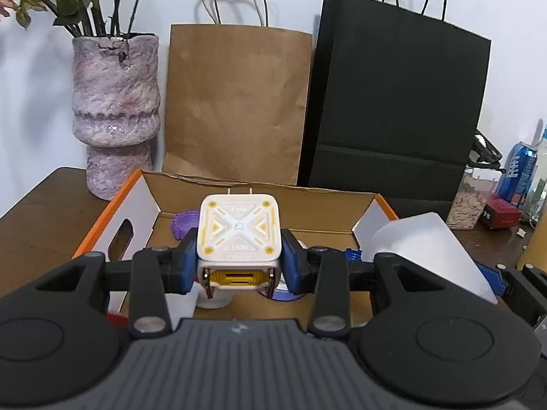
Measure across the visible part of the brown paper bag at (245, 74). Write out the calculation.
Real span ≈ 20.1 cm
Endpoints: (168, 68), (308, 80)
Span in pixels = √((308 - 168)² + (80 - 68)²) = 141 px
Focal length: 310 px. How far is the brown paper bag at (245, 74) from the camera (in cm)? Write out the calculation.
Distance from the camera = focal length × real span / span in pixels = 310 × 20.1 / 141 = 44.2 cm
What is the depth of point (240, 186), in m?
0.392
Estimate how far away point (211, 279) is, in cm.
12.9
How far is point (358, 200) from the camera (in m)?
0.393
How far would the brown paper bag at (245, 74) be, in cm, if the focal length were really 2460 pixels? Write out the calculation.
Distance from the camera = focal length × real span / span in pixels = 2460 × 20.1 / 141 = 350.7 cm
